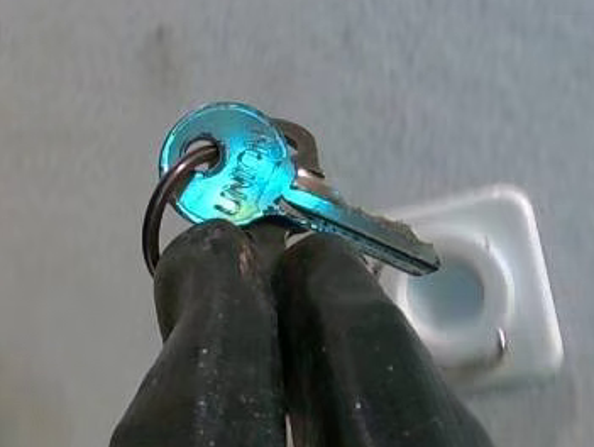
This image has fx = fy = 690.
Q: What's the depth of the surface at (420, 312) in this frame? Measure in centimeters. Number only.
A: 15.7
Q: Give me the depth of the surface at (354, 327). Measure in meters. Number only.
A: 0.072
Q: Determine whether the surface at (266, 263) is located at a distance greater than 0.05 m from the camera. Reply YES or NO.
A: YES
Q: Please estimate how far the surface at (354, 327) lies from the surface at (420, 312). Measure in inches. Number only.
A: 3.4
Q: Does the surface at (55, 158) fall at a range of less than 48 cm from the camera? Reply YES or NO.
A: YES
